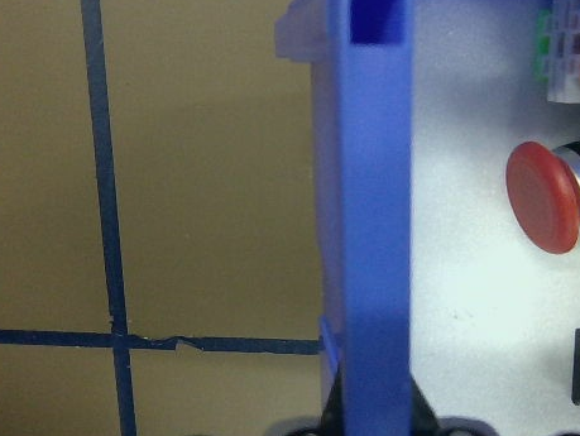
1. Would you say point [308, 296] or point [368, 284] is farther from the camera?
Point [308, 296]
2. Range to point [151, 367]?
Roughly 14.7 inches
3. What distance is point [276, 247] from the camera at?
Roughly 13.4 inches
